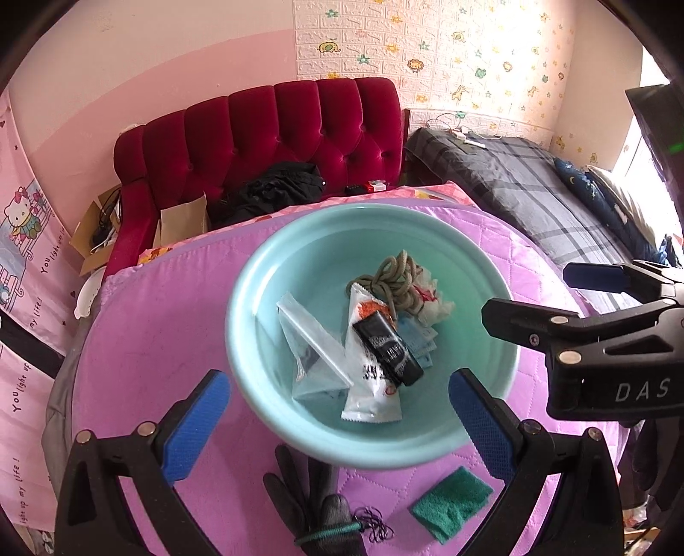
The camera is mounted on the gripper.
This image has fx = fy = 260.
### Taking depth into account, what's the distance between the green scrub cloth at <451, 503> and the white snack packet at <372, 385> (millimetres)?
159 millimetres.

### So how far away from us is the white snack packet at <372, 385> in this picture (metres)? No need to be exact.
0.22 metres.

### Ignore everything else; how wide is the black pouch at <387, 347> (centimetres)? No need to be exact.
3 centimetres.

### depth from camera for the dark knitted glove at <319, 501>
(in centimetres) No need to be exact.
18 centimetres.

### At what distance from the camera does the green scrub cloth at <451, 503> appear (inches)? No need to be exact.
7 inches.

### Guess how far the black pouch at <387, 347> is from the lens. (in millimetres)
232 millimetres.

